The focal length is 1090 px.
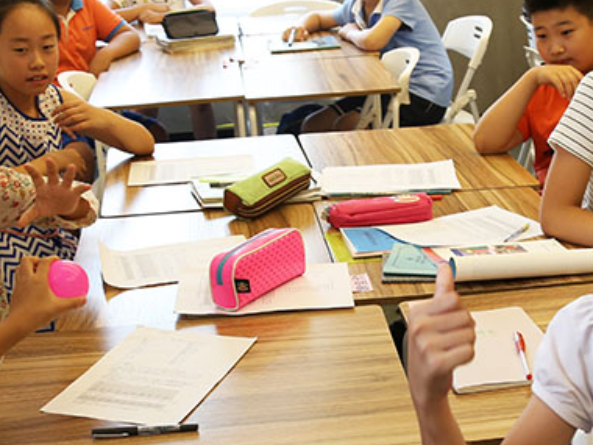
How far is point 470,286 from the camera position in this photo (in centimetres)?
205

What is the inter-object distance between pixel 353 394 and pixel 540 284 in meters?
0.57

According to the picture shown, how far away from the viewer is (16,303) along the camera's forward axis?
1.83 meters

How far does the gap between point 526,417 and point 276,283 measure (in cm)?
80

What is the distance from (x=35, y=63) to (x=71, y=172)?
589mm

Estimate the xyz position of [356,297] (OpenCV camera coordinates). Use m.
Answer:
(0.11, 0.14, 2.04)

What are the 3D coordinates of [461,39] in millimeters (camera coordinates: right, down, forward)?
(734, -810, 4869)

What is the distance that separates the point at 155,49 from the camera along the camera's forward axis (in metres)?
4.96

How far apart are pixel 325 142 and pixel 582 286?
4.26ft

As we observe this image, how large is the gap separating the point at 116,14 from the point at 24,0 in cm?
262

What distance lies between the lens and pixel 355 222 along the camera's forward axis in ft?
7.96

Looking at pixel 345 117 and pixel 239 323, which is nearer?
pixel 239 323

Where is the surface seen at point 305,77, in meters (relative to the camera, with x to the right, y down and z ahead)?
(0.03, -0.54, 4.11)

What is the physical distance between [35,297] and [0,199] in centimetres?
66

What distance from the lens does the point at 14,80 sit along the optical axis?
9.44 feet

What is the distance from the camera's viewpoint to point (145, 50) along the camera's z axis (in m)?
4.93

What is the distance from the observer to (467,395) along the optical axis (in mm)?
1671

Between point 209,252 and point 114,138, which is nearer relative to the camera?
point 209,252

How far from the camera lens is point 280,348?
184 centimetres

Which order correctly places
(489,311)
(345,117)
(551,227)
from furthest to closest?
(345,117)
(551,227)
(489,311)

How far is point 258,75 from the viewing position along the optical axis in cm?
421

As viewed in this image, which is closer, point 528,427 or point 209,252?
point 528,427

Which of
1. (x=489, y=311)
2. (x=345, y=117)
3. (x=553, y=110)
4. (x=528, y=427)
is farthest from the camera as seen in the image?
(x=345, y=117)
